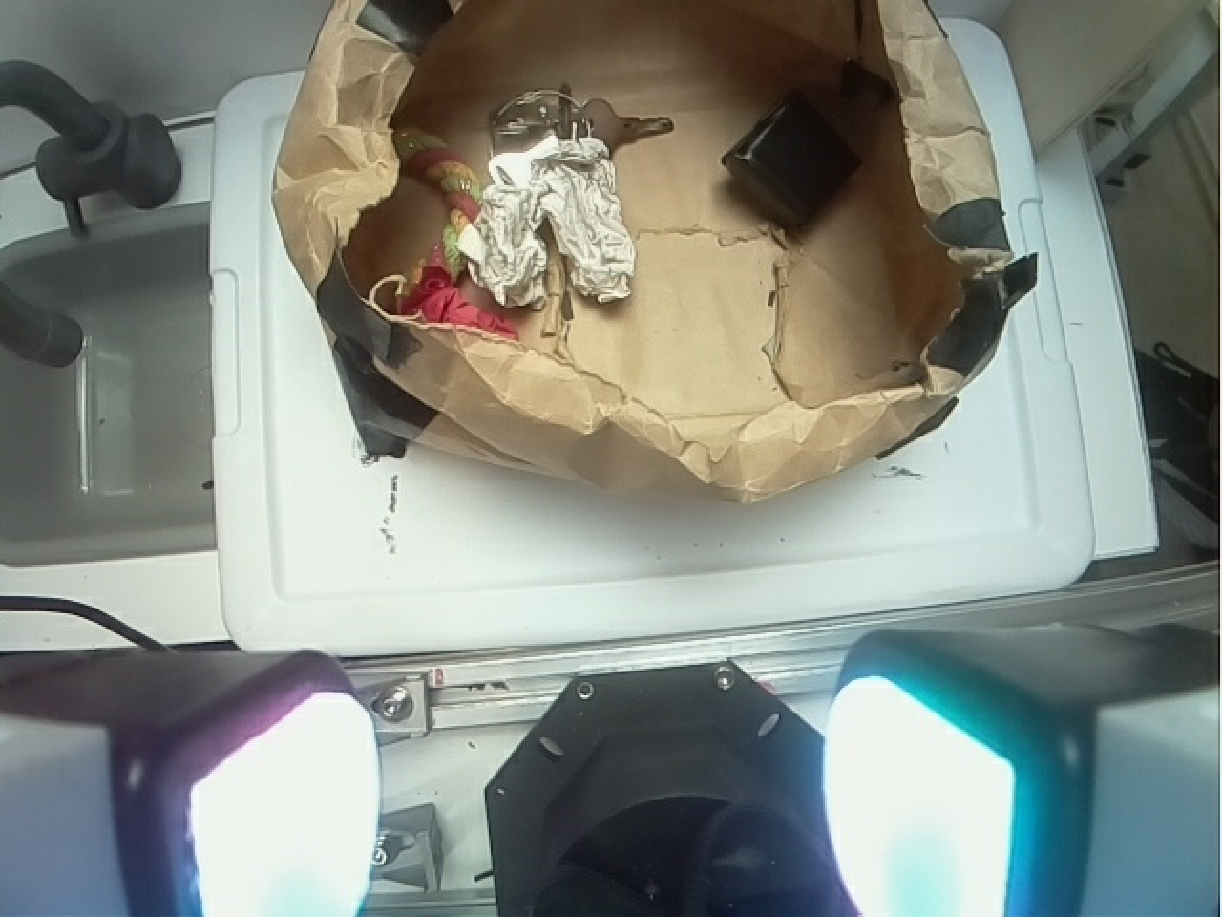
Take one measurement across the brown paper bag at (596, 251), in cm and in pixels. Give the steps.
Real span ≈ 21.8 cm
Opposite edges: (289, 251), (1007, 251)
Apparent span = 1007 - 289 = 718 px
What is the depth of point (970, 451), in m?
0.287
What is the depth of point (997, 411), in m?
0.288
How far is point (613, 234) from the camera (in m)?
0.271
